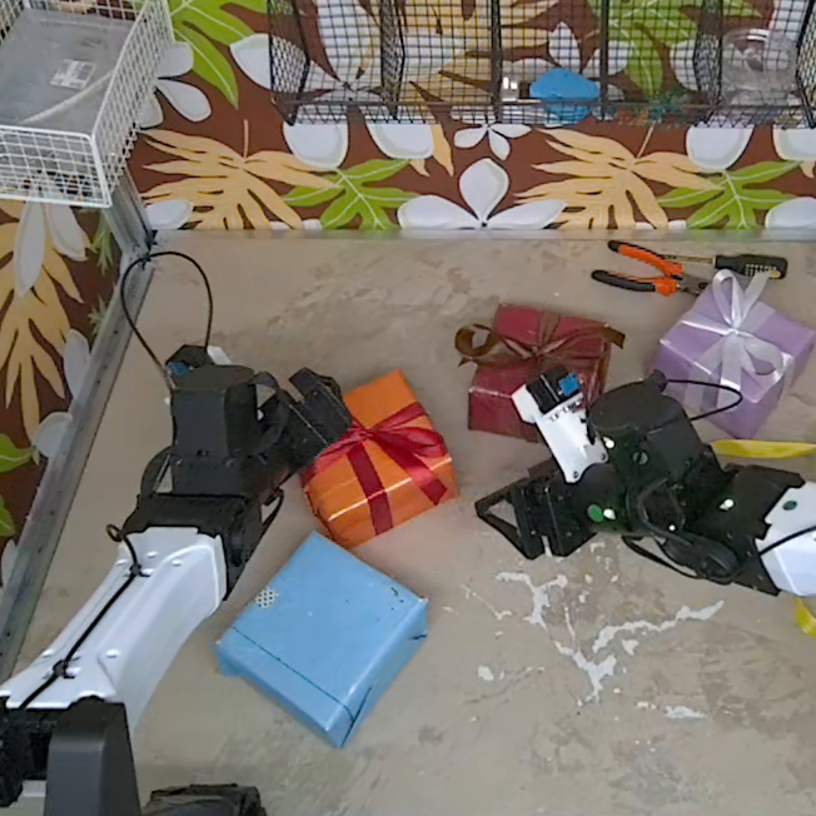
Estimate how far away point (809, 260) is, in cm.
121.0
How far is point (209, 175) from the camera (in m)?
1.197
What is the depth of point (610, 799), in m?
0.808
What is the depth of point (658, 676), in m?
0.873
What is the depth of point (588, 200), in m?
1.230
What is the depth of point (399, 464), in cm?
92.2
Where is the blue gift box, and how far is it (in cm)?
(323, 637), 82.3 cm
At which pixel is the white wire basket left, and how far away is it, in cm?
(31, 75), 87.0 cm
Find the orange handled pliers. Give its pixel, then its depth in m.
(672, 279), 1.159 m
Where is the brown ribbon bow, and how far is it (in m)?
(476, 341), 1.021 m
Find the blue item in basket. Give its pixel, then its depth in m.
(562, 91), 0.961 m
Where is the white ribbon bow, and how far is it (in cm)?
(737, 307), 103.2 cm
